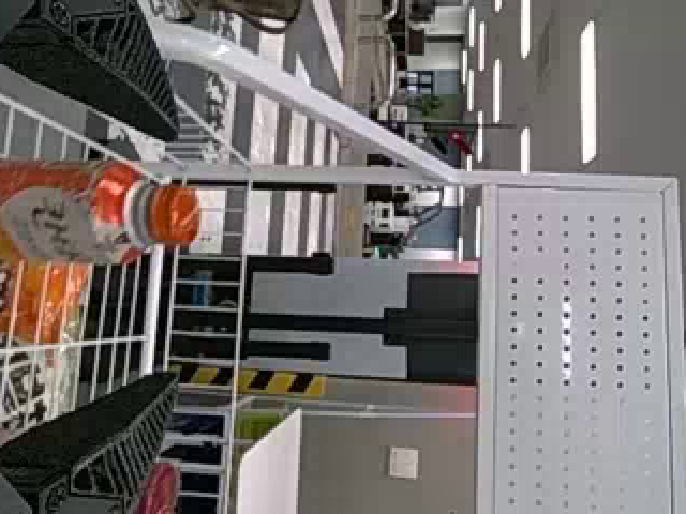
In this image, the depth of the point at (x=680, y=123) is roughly 2598 mm.
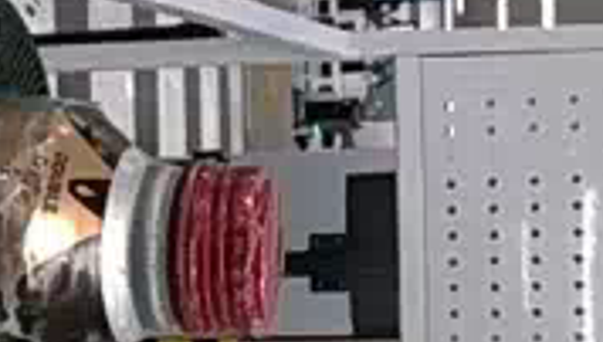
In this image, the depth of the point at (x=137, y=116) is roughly 3743 mm.
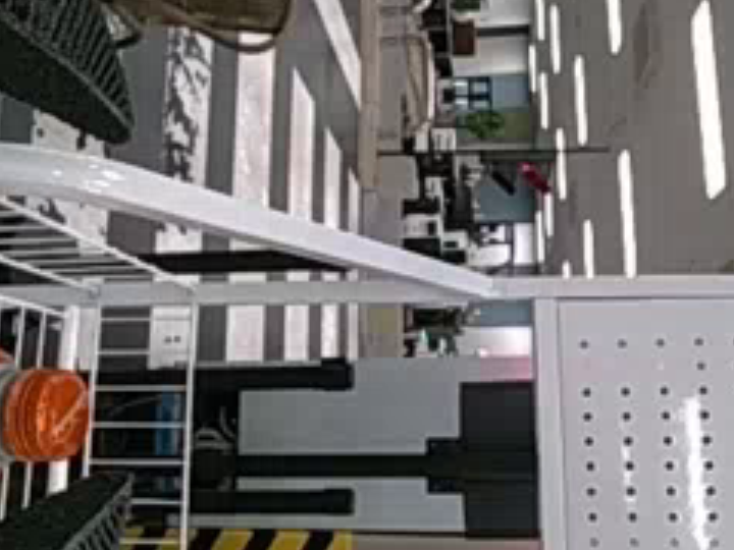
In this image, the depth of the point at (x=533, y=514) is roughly 1340 mm.
